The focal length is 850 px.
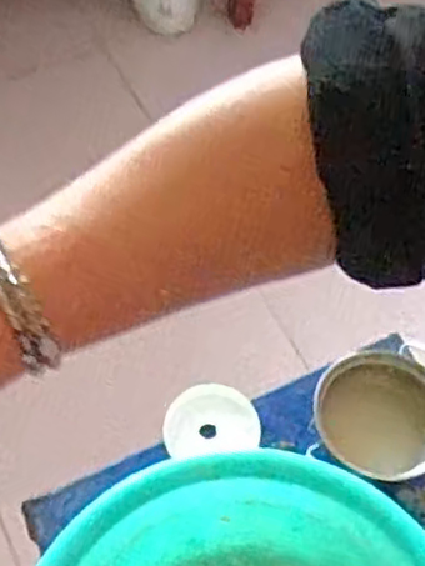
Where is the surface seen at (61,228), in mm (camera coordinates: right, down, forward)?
(-54, -20, 308)

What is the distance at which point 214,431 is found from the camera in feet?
3.33

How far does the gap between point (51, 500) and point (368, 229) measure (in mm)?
737

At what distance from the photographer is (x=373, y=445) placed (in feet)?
3.25

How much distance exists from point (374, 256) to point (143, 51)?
6.046 ft

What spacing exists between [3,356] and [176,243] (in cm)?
7.5

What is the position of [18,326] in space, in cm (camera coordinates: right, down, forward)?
(-6.8, 1.5, 29.8)

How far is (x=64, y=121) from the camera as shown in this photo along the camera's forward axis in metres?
2.19

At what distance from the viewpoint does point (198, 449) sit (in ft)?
3.29

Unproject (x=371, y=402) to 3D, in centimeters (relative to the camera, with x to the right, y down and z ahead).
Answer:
(18.9, 14.2, 99.6)

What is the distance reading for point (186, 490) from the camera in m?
0.83

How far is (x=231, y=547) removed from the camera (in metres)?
0.93

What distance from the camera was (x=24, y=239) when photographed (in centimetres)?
31.0

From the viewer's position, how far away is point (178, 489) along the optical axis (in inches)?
32.70

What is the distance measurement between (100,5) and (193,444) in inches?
52.24

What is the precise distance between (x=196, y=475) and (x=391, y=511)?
19.3 cm

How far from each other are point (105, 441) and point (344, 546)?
60.1 cm

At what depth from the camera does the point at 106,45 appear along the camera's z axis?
206.3cm
